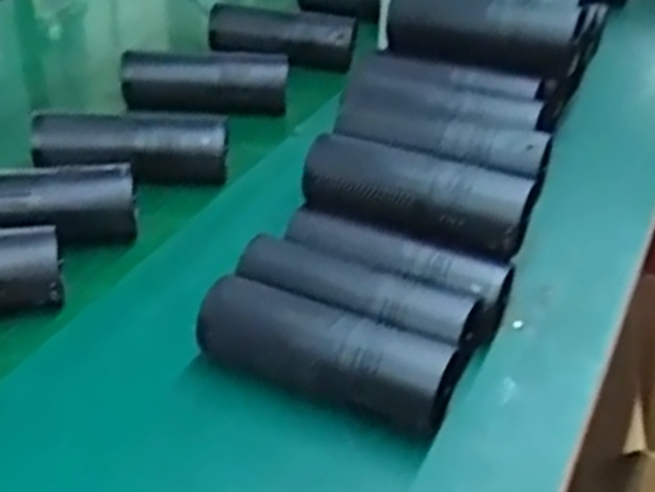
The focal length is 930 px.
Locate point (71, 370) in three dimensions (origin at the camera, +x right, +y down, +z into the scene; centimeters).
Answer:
(-16.3, 8.0, 59.6)

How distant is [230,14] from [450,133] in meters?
0.447

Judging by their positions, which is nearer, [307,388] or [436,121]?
[307,388]

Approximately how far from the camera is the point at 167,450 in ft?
1.833

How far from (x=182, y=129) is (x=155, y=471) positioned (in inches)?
13.51

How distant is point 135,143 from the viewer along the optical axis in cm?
80.6

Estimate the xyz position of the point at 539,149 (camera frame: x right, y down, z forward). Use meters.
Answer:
(0.155, -0.071, 0.680)

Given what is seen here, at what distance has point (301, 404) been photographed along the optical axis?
56.5cm

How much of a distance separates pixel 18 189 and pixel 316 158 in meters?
0.227

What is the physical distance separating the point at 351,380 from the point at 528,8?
40.8cm

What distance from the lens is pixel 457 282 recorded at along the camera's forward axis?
0.632m

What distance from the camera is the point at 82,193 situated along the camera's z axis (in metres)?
0.717

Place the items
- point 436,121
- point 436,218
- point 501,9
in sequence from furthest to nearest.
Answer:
point 501,9
point 436,121
point 436,218

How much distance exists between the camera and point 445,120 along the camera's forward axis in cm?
71.5

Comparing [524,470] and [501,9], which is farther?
[501,9]

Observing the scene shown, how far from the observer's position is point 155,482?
1.793 ft

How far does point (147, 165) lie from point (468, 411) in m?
0.384

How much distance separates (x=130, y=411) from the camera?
0.574 m

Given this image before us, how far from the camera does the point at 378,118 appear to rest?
72.8cm

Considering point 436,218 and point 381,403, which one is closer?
point 381,403

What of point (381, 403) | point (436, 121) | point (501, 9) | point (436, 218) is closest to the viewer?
point (381, 403)

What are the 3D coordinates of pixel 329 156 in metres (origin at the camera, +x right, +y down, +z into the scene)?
(0.001, -0.066, 0.692)

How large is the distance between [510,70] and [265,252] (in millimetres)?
312
